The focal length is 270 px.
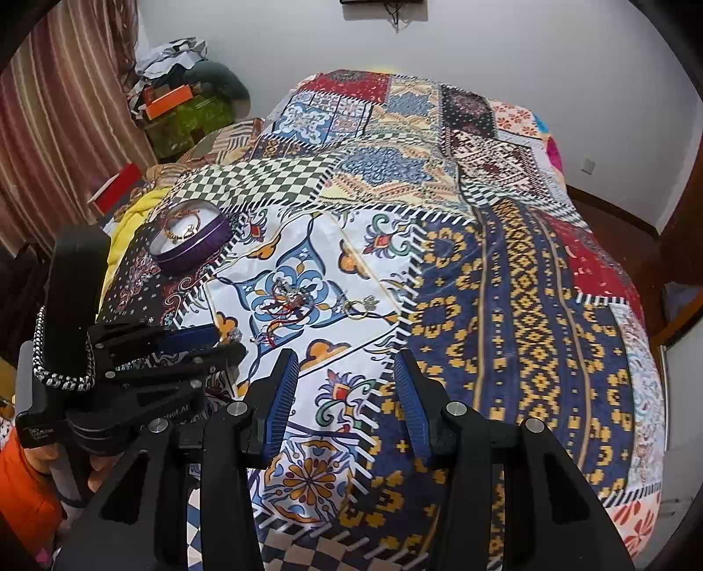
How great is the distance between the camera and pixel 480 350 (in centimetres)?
14.3

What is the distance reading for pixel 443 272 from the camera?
0.22 metres

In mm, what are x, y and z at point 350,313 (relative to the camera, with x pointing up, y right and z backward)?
(-19, 6, -223)

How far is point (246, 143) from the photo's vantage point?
901 mm

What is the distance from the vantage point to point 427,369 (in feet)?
0.49

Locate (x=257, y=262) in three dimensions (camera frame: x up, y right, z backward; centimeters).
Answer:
(2.7, -8.4, -25.9)

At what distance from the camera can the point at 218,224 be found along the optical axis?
27.1 centimetres

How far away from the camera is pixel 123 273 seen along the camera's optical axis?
314mm

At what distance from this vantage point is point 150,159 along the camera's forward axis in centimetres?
131.2

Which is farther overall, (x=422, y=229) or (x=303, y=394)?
(x=422, y=229)

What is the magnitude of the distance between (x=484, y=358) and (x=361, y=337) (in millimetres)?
97

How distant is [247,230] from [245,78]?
1638mm

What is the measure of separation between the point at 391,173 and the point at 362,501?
13.39 inches

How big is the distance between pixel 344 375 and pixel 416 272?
0.350 feet

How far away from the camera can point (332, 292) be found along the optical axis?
23.6cm

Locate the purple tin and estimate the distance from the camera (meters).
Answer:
(193, 246), 0.259 meters

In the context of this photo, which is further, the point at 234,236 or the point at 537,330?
the point at 234,236

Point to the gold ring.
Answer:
(360, 305)

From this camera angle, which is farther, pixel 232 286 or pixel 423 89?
pixel 423 89
